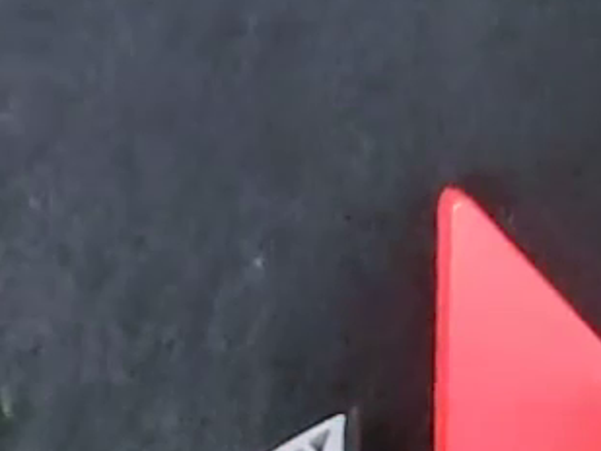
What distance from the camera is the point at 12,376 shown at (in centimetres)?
11.8

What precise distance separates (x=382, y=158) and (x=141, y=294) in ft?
0.119

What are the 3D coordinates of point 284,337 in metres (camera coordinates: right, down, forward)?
(-0.002, 0.015, 0.119)

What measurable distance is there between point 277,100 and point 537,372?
1.90 inches

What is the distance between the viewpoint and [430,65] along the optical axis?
117 mm

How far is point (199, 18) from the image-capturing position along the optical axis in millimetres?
115

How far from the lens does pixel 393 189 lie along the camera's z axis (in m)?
0.118

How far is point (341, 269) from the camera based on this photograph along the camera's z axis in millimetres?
119

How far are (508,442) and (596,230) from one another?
0.032 meters

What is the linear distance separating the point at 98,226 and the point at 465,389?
51mm

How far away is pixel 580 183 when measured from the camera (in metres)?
0.119

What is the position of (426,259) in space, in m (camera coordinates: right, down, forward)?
(0.017, 0.005, 0.119)

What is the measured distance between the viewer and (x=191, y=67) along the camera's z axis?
0.380 feet

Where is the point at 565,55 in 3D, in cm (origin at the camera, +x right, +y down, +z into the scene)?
(3.5, -2.3, 11.7)

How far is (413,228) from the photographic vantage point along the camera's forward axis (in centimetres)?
11.9

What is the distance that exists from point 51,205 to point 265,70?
0.032 metres

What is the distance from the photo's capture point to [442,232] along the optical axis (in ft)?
0.368
